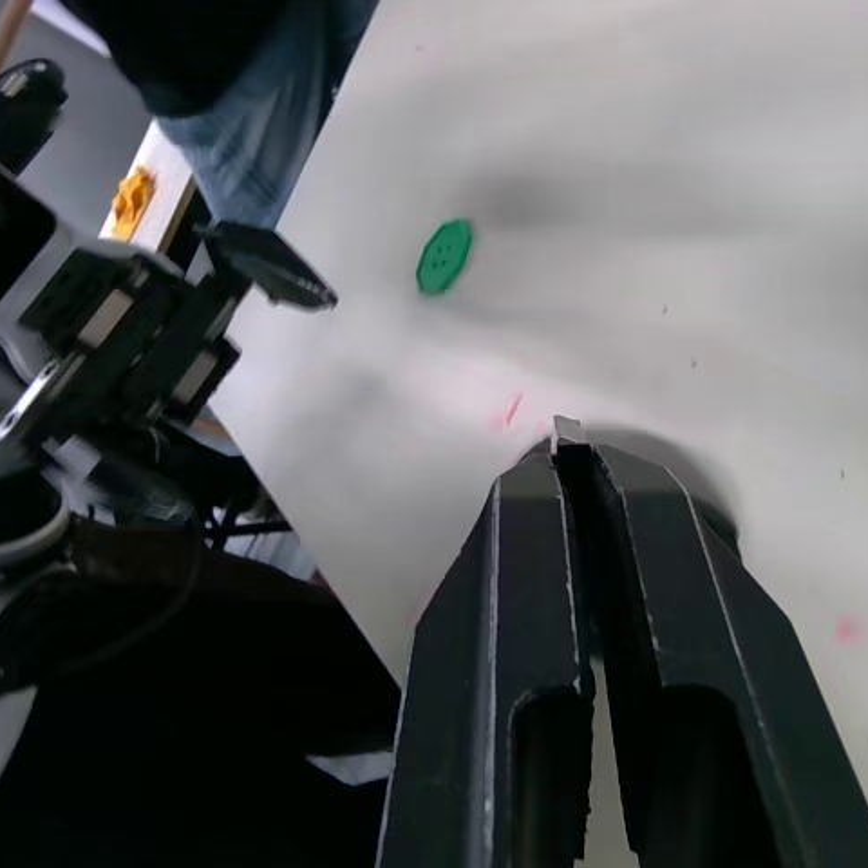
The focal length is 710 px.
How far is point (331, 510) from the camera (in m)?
0.411
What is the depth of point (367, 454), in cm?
40.2
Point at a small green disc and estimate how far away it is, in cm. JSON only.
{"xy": [447, 257], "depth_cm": 40.1}
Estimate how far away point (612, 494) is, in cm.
7.9
